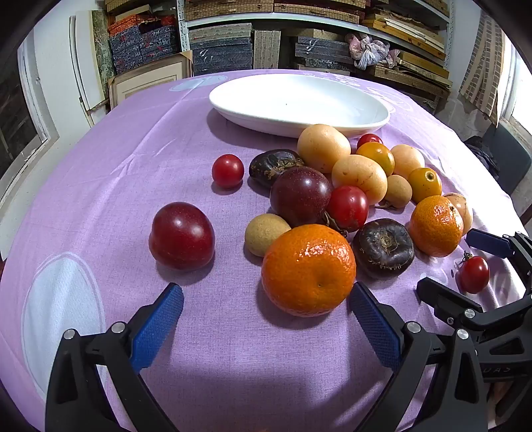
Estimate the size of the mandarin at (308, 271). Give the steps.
True span ≈ 4.3 cm
Edge pixels: (305, 224), (312, 316)
Span in pixels = √((312 - 305)² + (316 - 224)²) = 92 px
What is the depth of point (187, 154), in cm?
20.3
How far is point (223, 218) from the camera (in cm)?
14.8
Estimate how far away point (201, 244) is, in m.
0.102
